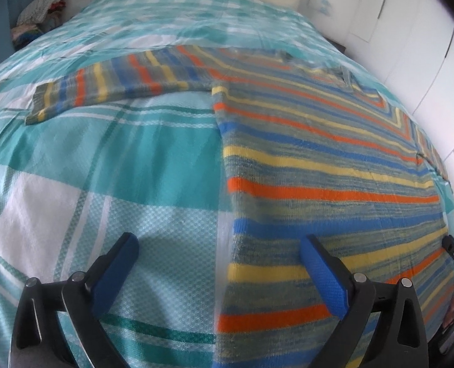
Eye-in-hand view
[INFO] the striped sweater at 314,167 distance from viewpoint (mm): 146
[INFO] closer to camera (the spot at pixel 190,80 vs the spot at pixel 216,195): spot at pixel 216,195
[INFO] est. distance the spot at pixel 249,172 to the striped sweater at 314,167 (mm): 60
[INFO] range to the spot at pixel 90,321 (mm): 37
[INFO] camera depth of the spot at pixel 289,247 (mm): 106
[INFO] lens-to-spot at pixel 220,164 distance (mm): 137
